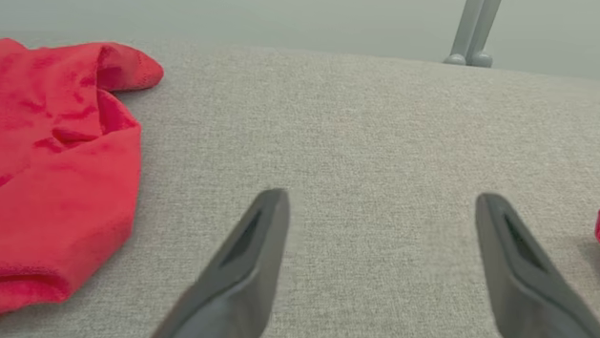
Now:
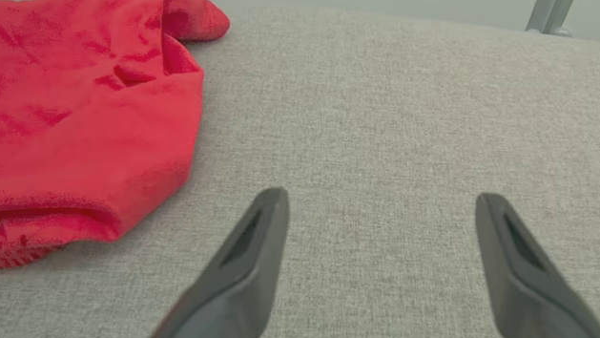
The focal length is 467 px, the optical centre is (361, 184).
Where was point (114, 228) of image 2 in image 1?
[63, 289]
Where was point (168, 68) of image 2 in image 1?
[105, 124]
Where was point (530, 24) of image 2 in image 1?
[452, 53]
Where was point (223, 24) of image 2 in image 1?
[157, 73]
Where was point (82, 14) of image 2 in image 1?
[15, 74]
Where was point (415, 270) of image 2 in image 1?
[348, 304]
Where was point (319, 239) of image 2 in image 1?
hidden
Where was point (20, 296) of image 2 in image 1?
out of view
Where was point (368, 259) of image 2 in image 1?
[305, 297]
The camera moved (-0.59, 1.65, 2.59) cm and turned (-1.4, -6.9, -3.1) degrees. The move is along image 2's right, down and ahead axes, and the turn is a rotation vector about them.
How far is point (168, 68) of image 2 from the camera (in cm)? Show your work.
Match in image 1: (105, 124)
Lens distortion: small
With the camera's turn undone = (105, 124) rotated by (1.4, 6.9, 3.1) degrees = (177, 104)
Parallax in y = 104 - 68 = 36 px
Pixels from centre = 104 - 184 = -80 px
Depth = (focal length × move down - pixels from centre × move ahead) / parallax = (467 × 1.65 - (-80) × 2.59) / 36 = (770.55 - (-207.2)) / 36 = 977.75 / 36 = 27.2 cm
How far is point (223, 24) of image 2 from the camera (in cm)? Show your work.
Match in image 1: (157, 73)
Lens distortion: small
With the camera's turn undone = (157, 73) rotated by (1.4, 6.9, 3.1) degrees = (226, 57)
Parallax in y = 57 - 24 = 33 px
Pixels from centre = 57 - 184 = -127 px
Depth = (focal length × move down - pixels from centre × move ahead) / parallax = (467 × 1.65 - (-127) × 2.59) / 33 = (770.55 - (-328.93)) / 33 = 1099.48 / 33 = 33.3 cm
